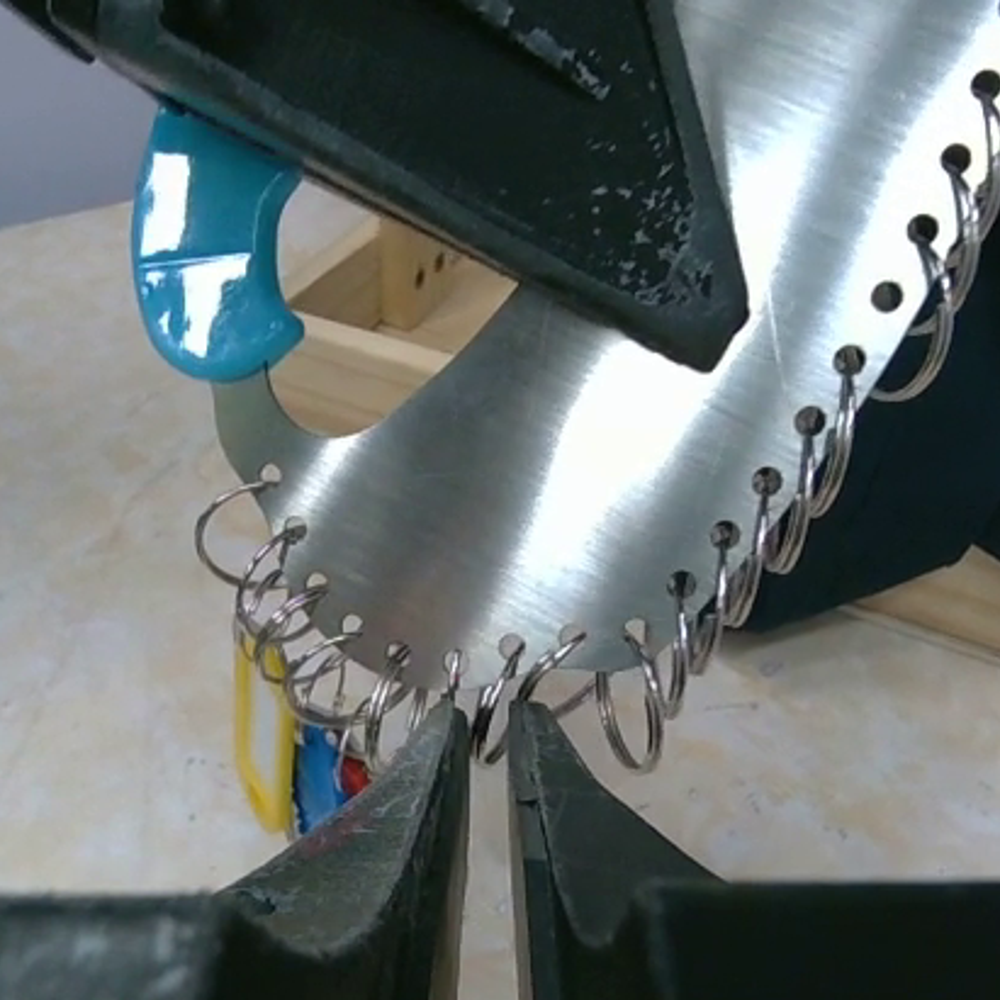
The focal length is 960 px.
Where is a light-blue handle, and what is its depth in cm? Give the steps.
Position in the image: (212, 195)
Edges: (132, 245), (275, 243)
Span in the image = √((275 - 132)² + (245 - 243)²) = 143 px
Actual span ≈ 2.3 cm
Depth = focal length × actual span / span in the image = 960 × 2.3 / 143 = 15.4 cm
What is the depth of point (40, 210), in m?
0.62
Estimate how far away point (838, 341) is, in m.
0.13
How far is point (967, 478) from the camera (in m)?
0.30
